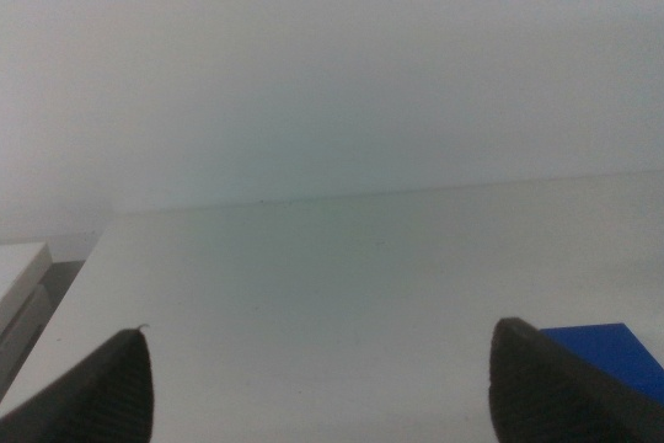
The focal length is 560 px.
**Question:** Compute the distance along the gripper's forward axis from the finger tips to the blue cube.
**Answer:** about 6.4 inches

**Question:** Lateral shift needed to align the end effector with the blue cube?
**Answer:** right by 6.5 inches

